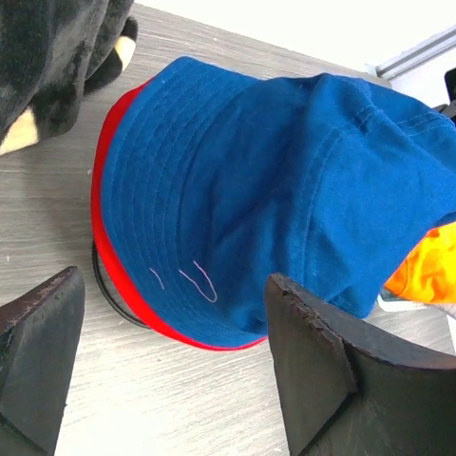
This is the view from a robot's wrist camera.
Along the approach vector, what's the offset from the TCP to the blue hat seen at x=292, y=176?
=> 2.5 inches.
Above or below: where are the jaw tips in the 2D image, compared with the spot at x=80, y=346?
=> Above.
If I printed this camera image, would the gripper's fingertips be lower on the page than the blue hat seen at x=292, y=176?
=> Yes.
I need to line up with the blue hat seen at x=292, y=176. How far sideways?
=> Right by 2.2 inches.
